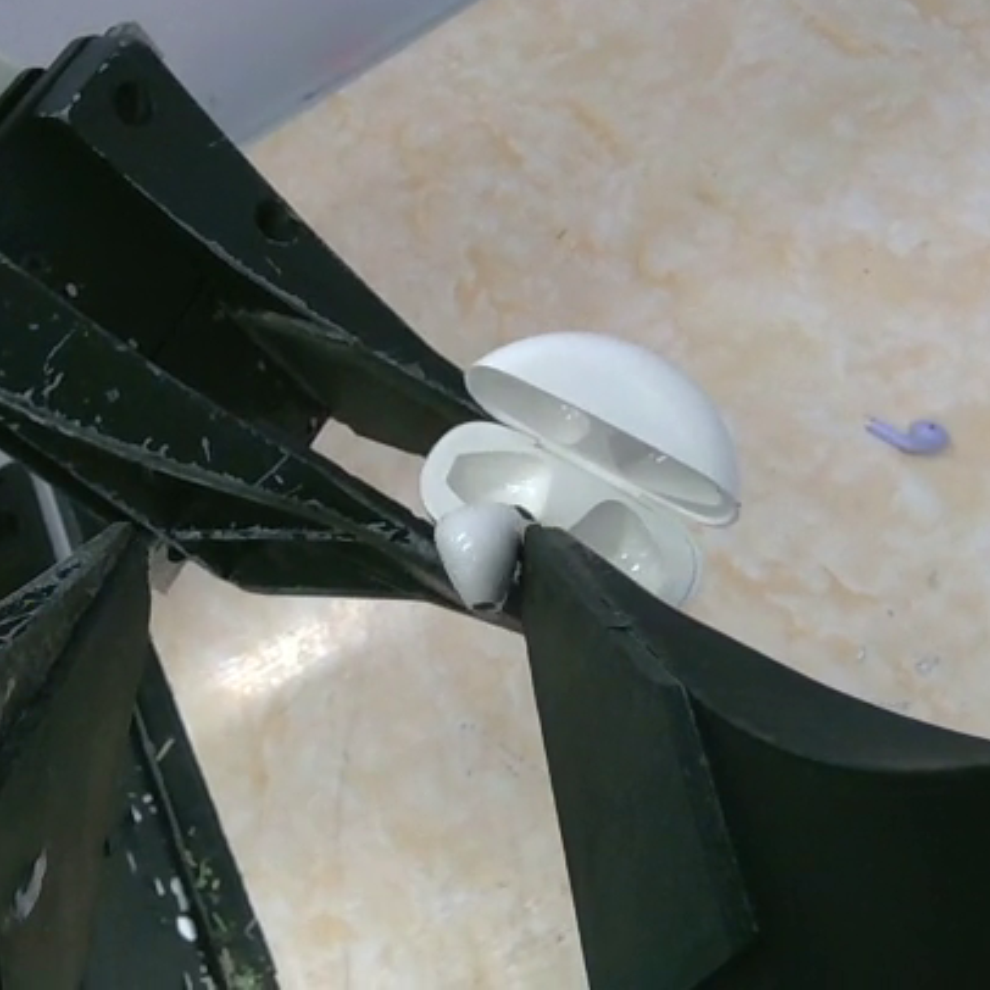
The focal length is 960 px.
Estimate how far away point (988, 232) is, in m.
0.476
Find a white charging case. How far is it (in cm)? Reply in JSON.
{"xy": [605, 447], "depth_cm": 14.7}
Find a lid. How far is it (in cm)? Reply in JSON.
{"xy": [596, 398], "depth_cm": 14.2}
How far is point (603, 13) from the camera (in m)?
0.630
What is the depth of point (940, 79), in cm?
52.5
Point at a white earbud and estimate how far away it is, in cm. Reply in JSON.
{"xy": [476, 537], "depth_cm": 14.5}
